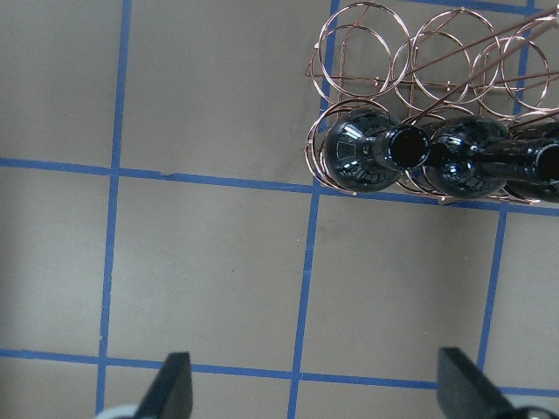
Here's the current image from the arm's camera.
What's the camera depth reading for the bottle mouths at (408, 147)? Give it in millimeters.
It's roughly 243 millimetres from the lens.
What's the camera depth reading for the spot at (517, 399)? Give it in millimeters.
It's roughly 528 millimetres from the lens.
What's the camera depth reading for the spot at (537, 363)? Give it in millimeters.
It's roughly 524 millimetres from the lens.
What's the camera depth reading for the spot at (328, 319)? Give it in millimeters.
It's roughly 511 millimetres from the lens.
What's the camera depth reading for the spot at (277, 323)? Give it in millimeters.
It's roughly 510 millimetres from the lens.
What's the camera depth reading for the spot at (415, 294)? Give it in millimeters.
It's roughly 512 millimetres from the lens.
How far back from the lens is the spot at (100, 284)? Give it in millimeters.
About 498 millimetres.
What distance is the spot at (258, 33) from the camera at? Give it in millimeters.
It's about 477 millimetres away.
